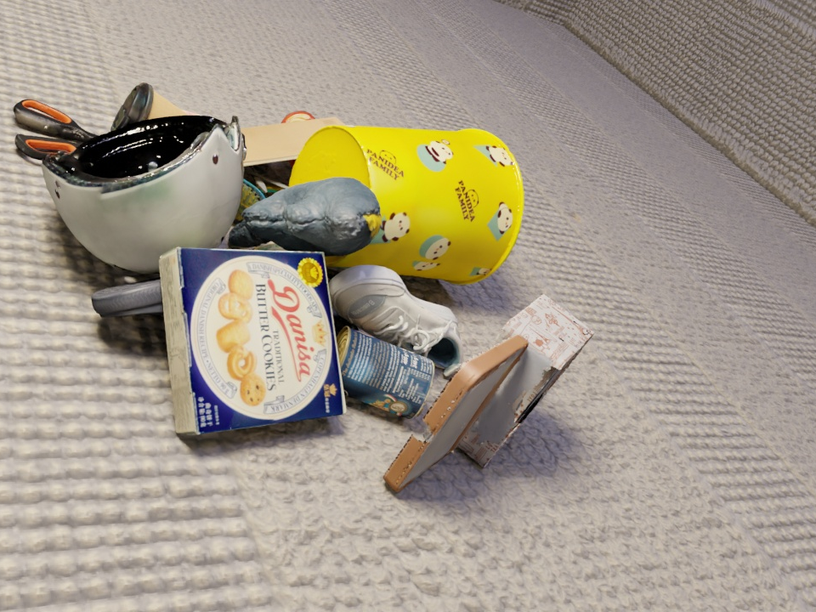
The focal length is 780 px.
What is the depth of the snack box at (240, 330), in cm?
80.1
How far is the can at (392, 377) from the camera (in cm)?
89.4
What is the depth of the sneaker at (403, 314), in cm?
94.6
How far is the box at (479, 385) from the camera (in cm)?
85.5
